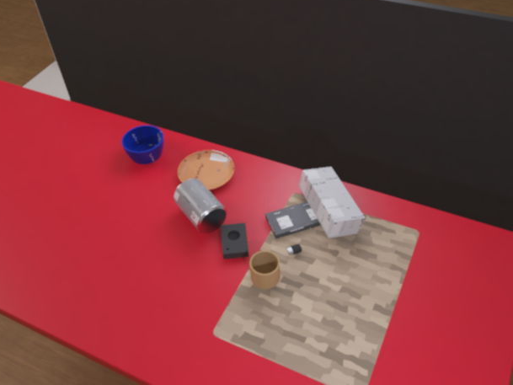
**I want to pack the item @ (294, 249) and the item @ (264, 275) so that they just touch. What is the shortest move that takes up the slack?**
4.1 cm

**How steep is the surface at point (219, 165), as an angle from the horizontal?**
0°

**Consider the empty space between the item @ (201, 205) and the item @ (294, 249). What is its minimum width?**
14.8 cm

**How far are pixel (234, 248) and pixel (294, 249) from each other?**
12.3 cm

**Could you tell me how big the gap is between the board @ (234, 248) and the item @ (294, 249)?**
8.0 cm

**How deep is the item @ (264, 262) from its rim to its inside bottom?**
4.1 cm

